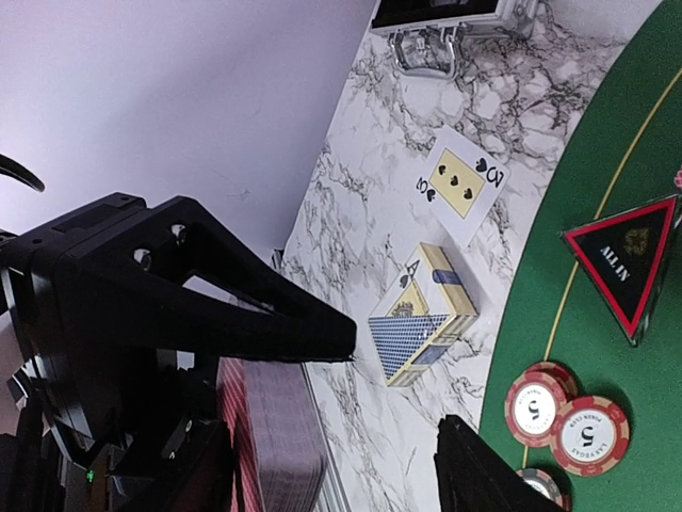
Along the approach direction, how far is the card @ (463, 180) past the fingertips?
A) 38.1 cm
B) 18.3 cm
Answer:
B
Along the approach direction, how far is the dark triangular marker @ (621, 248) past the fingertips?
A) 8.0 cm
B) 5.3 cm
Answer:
B
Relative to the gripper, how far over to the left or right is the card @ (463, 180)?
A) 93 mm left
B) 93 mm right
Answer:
B
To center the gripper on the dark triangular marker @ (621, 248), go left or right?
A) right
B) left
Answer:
A
